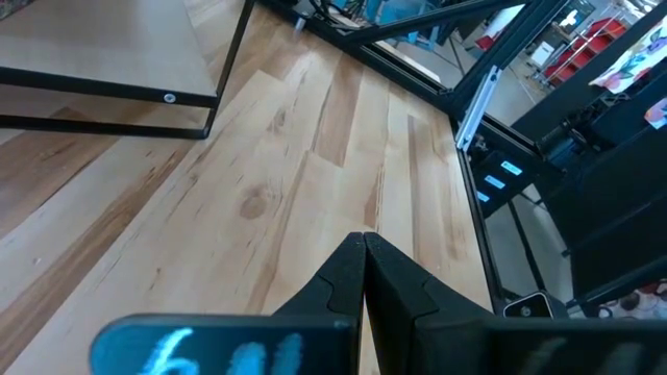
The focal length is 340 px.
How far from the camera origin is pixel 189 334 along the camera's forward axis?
0.035 meters

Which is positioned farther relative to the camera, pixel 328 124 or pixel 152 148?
pixel 328 124

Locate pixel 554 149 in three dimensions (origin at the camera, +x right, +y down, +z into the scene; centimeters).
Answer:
(43.1, -8.1, 65.8)

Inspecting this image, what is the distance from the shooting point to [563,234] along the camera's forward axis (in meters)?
2.487

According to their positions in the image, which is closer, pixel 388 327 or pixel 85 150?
pixel 388 327

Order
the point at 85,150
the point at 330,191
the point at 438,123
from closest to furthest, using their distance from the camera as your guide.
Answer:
the point at 85,150 → the point at 330,191 → the point at 438,123

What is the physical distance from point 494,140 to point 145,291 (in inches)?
24.65

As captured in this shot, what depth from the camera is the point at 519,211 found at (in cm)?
259.6

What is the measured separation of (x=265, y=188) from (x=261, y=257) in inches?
2.69

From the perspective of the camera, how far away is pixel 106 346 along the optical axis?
35 millimetres

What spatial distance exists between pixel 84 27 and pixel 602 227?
9.159 ft

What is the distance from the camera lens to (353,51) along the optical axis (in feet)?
1.897

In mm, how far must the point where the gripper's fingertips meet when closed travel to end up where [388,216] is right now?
239

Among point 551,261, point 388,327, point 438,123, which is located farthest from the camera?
point 551,261

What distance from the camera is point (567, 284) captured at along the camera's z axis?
2.198m

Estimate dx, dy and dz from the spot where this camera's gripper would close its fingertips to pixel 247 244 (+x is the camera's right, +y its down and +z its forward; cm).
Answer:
(-7.4, 2.0, 13.4)

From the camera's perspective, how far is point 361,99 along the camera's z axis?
491mm

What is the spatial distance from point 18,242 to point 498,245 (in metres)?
2.313

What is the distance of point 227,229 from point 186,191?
4.3 centimetres

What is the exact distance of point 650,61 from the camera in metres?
2.406

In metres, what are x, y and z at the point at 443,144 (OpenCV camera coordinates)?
(0.169, -0.072, 0.529)

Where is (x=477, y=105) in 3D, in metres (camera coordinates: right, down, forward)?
(0.236, -0.141, 0.559)

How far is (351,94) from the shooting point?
488mm

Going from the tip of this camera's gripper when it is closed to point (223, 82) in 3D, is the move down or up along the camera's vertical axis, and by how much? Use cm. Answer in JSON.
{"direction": "up", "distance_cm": 10.0}

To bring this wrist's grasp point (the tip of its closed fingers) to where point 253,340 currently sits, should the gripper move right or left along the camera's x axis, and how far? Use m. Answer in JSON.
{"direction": "left", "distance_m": 0.019}

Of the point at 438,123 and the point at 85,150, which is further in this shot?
the point at 438,123

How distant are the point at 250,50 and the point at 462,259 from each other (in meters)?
0.356
